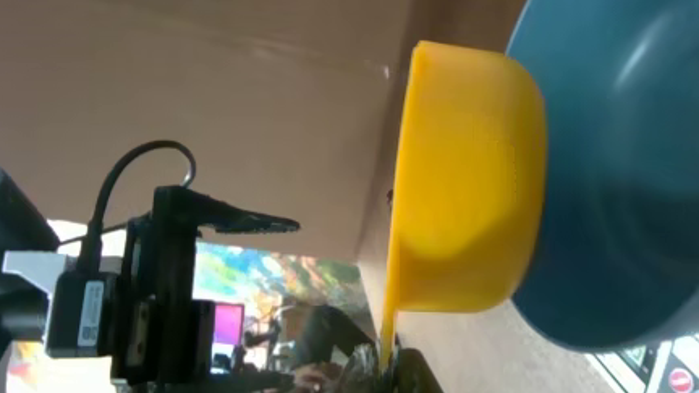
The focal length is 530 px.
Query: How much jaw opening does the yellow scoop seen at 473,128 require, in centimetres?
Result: 2.9 centimetres
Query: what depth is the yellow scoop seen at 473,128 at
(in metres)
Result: 0.102 metres
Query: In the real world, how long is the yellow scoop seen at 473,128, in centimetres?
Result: 5.5 centimetres
